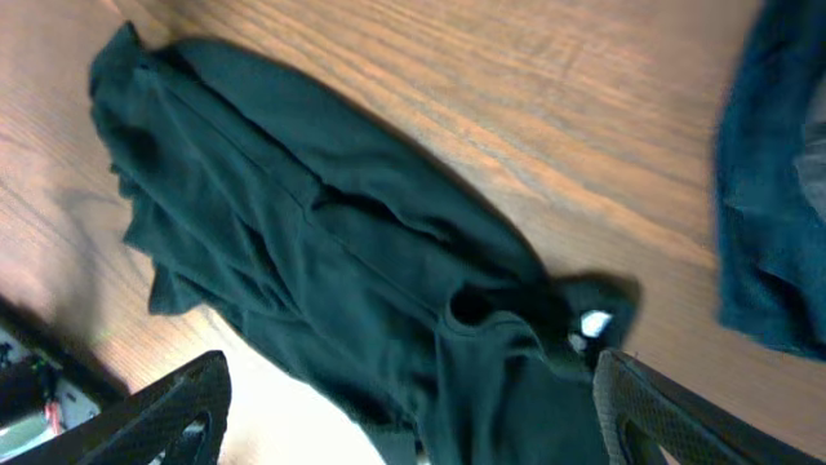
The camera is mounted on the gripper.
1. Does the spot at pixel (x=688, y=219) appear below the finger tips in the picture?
No
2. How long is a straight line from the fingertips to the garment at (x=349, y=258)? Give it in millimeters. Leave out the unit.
231
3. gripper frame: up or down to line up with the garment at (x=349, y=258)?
down
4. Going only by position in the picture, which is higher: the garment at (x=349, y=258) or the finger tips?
The garment at (x=349, y=258)
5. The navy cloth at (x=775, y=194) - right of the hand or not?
Yes
